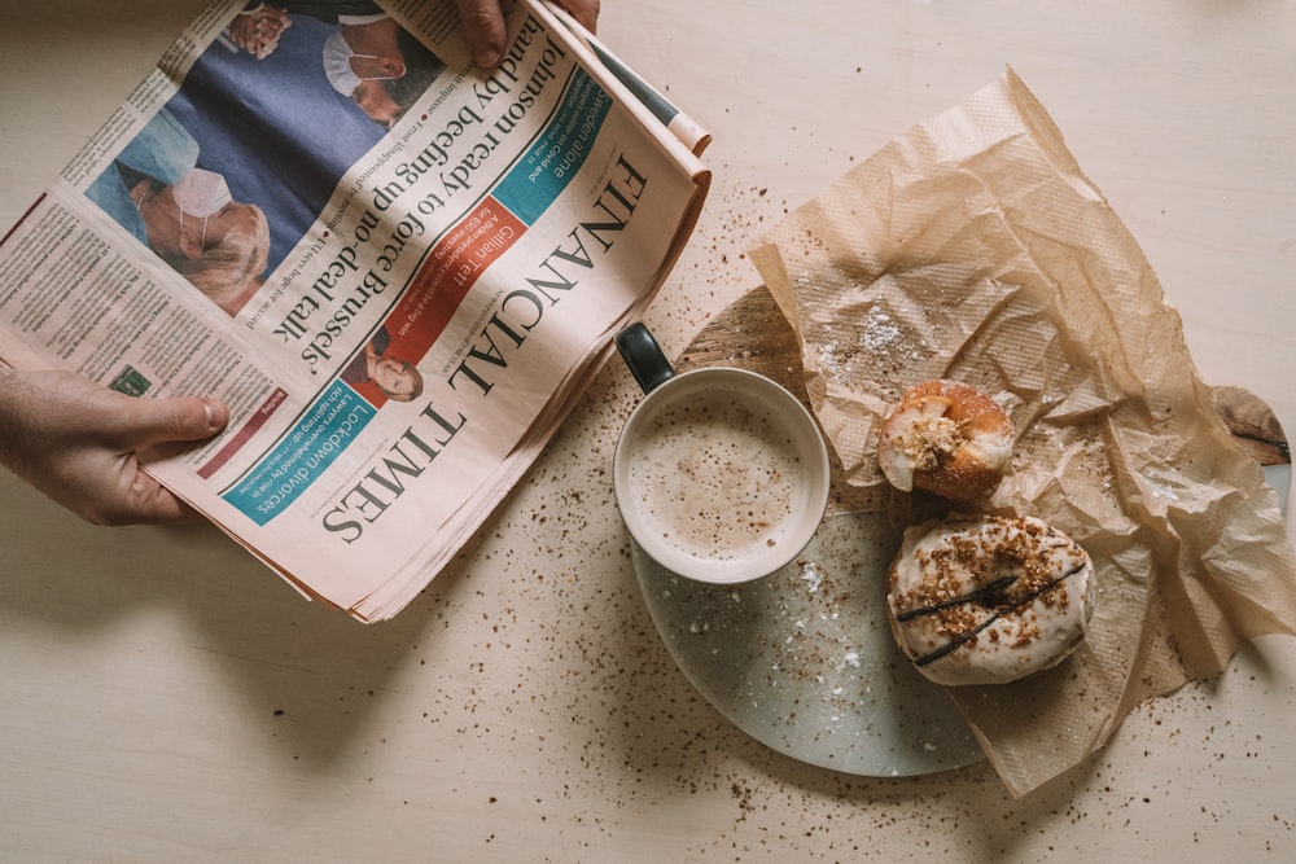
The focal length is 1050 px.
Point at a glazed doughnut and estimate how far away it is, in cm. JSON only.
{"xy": [988, 599], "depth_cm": 45.1}
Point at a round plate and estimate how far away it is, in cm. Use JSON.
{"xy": [833, 602], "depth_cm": 47.1}
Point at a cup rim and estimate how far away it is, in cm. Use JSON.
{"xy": [719, 565], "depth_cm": 45.4}
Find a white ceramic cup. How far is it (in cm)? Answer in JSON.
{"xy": [717, 469], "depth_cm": 46.0}
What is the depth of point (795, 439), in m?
0.459
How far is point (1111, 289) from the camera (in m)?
0.461
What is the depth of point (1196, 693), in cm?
48.5
